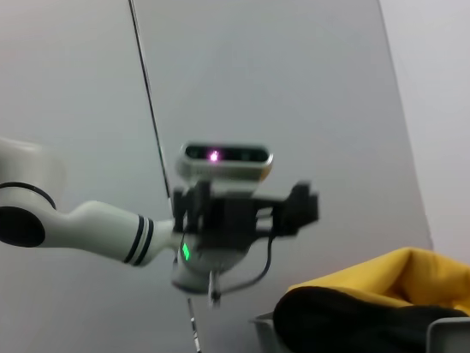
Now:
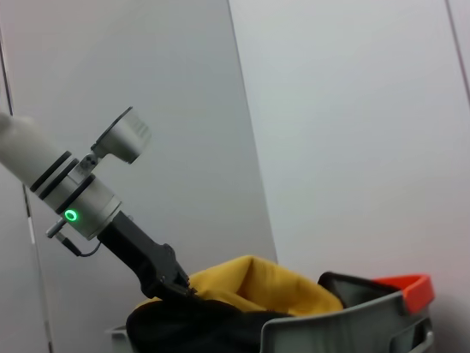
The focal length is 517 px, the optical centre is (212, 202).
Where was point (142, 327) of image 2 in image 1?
[289, 318]
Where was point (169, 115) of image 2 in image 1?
[305, 93]
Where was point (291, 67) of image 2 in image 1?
[445, 27]
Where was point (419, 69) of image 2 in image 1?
out of view
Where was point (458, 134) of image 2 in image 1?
out of view
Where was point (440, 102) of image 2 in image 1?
out of view
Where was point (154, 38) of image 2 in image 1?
[287, 13]
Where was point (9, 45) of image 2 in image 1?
[146, 37]
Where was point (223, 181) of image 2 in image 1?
[366, 160]
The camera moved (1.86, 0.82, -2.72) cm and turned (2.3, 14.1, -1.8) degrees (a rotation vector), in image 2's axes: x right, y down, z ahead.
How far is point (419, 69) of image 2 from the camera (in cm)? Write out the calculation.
Same point in image 1: out of view, so can't triangulate
Depth by eye ≈ 63.9 cm
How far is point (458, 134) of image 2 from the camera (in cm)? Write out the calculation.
Same point in image 1: out of view, so can't triangulate
Depth by eye ≈ 60.8 cm
